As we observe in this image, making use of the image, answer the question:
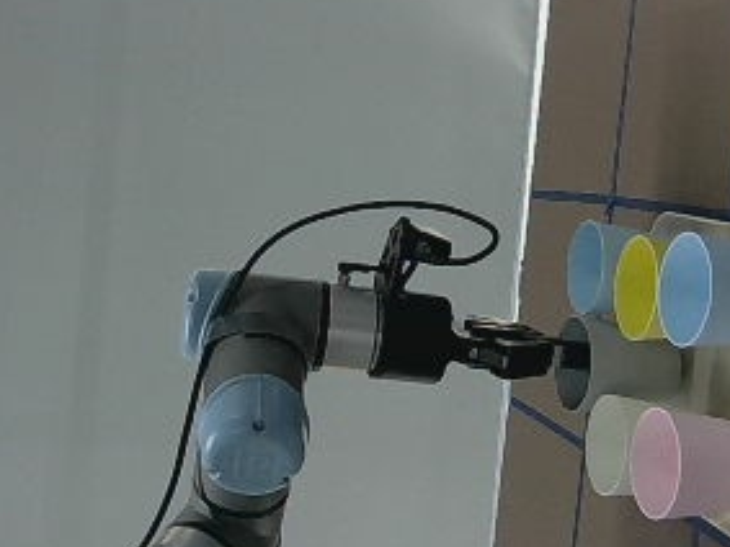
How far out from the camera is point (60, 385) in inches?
98.38

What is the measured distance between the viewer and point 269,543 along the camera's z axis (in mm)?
898

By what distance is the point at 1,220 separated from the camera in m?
2.438

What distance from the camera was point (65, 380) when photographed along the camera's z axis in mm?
2499

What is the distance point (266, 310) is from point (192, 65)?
165.0 cm

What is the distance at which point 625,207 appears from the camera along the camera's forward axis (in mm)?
1108

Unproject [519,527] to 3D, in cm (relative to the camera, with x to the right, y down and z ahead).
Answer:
(17.0, 28.0, 132.3)

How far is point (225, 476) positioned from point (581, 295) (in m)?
0.345

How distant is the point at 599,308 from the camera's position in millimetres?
962

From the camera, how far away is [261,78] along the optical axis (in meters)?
2.488

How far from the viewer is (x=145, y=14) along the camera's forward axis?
2.433 meters

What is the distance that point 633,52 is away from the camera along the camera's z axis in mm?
1120

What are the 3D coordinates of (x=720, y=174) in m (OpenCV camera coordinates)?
(0.276, -0.077, 0.935)

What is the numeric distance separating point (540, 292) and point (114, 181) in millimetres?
1366

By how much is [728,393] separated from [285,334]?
13.11 inches

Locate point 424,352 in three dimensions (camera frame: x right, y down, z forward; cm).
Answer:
(4.6, 6.1, 93.6)
